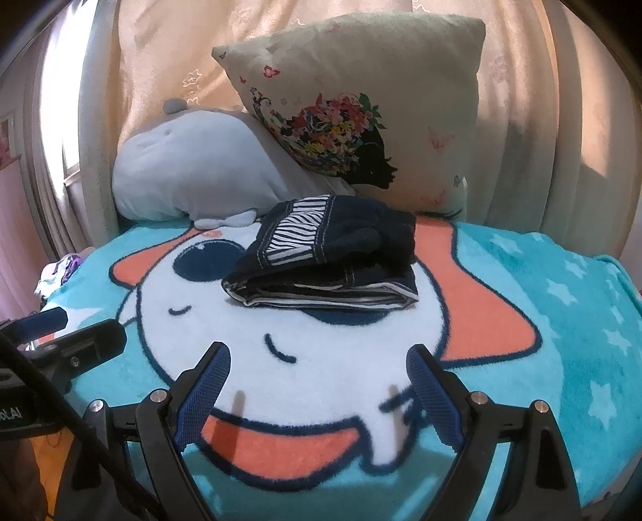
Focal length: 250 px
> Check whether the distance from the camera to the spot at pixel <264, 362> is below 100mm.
No.
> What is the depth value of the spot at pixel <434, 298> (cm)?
About 21.2cm.
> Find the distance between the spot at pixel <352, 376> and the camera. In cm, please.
About 15.3cm.
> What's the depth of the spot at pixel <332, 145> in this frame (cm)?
About 29.7cm.
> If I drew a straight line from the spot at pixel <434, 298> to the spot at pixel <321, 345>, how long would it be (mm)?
About 116mm.
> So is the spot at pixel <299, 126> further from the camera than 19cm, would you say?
Yes.
